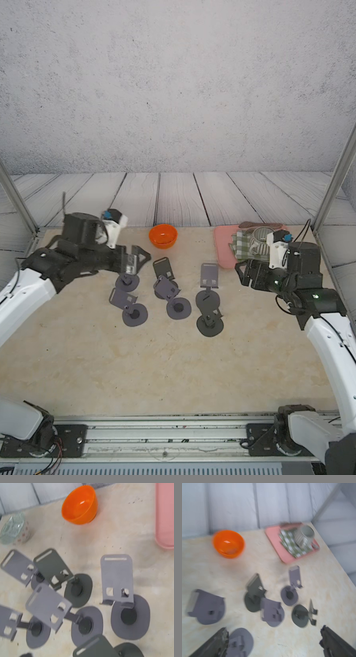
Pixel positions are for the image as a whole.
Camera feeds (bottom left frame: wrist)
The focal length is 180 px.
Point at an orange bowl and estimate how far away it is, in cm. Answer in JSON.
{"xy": [80, 504], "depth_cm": 52.8}
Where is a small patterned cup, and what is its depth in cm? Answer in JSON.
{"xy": [15, 529], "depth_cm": 61.3}
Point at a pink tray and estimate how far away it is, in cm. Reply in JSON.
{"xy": [169, 508], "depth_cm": 41.6}
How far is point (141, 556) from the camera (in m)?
0.403
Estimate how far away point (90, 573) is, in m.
0.451
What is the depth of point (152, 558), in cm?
39.0
